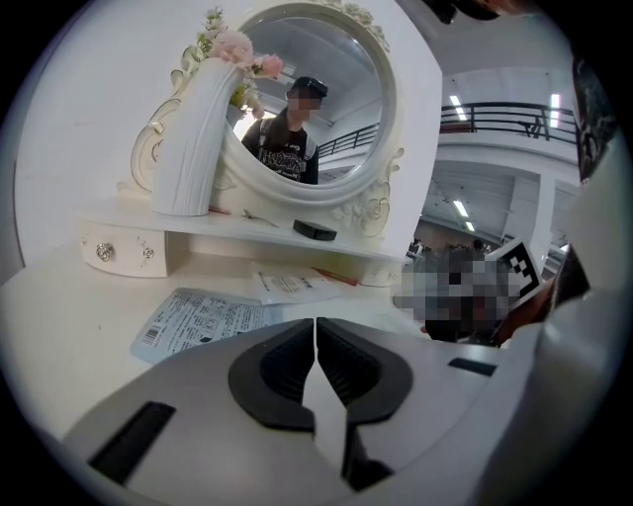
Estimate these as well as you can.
From the viewpoint of this shot, is pixel <427, 301> under 22cm away? yes
Need to know if pixel <213, 316> is further from the camera than pixel <296, 310>. no
Kindly provide the distance between pixel <248, 246> and pixel <382, 234>. No need to be exact. 41cm
what is distance of pixel <248, 246> to the camera
No need to be exact. 30cm
Let me know the depth of pixel <206, 314>. No need to be exact. 14cm
Pick the farther one: pixel <230, 321> or pixel <382, 234>. pixel <382, 234>
